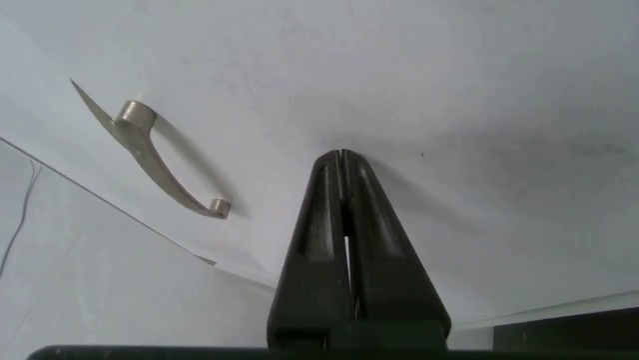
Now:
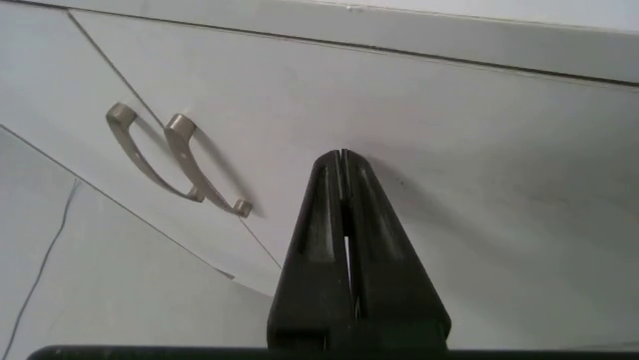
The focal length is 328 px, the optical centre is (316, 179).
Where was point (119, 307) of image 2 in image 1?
[93, 302]
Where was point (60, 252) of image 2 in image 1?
[22, 248]
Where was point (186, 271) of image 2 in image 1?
[164, 260]
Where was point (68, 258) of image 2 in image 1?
[32, 254]
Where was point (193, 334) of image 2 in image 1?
[175, 323]
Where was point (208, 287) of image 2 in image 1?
[188, 275]
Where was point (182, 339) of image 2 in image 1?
[164, 329]
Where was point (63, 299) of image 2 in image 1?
[29, 298]
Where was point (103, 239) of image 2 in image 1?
[70, 232]
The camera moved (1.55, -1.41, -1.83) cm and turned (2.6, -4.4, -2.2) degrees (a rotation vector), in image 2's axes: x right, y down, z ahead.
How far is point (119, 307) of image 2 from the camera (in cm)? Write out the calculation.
Same point in image 1: (93, 302)
Lens distortion: small
Without the rotation = (93, 302) rotated by (-2.6, 4.4, 2.2) degrees = (120, 305)
Disparity in y = 305 - 307 = -2 px, too small to triangulate
Estimated depth ≈ 92.8 cm
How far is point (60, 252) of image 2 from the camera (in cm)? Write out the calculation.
Same point in image 1: (22, 248)
Lens distortion: small
Without the rotation = (22, 248) rotated by (-2.6, 4.4, 2.2) degrees = (60, 249)
Disparity in y = 249 - 252 = -3 px, too small to triangulate
Estimated depth ≈ 107.0 cm
